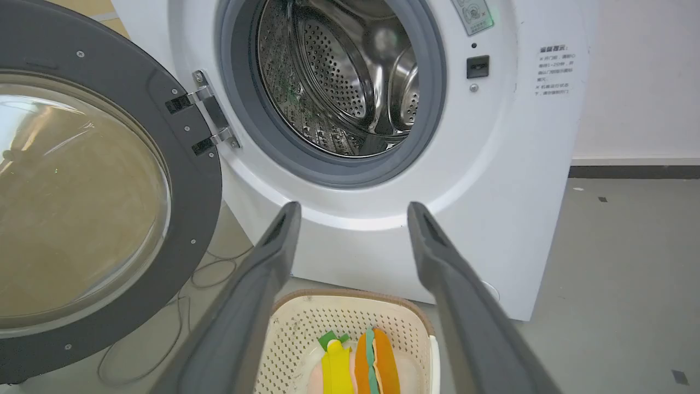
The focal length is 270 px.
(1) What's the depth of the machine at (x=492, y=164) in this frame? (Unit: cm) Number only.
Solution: 32.7
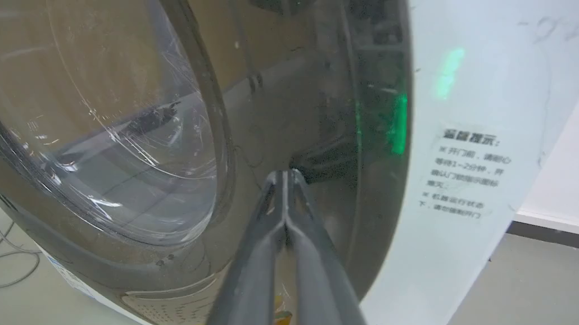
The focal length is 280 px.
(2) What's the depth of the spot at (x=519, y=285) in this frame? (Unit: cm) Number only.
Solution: 60.1
